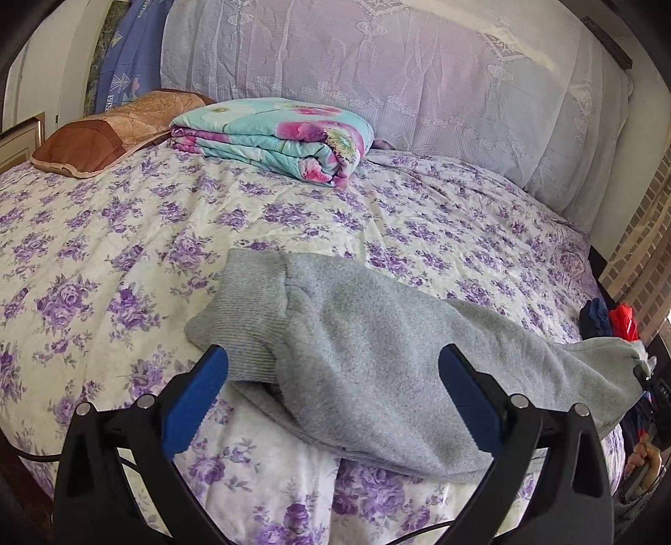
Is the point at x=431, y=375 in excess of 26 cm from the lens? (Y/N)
N

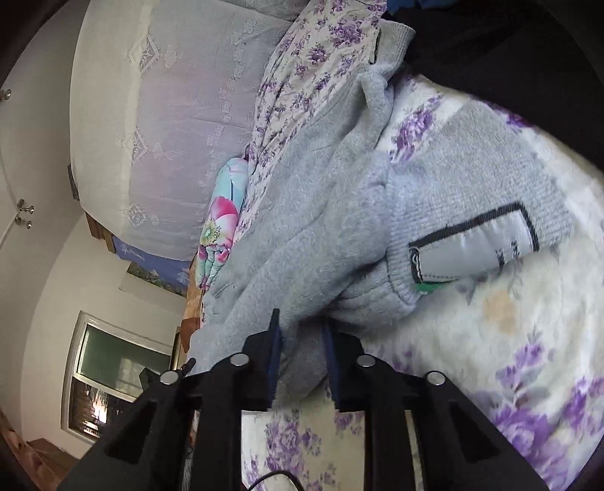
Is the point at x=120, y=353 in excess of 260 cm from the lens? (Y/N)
N

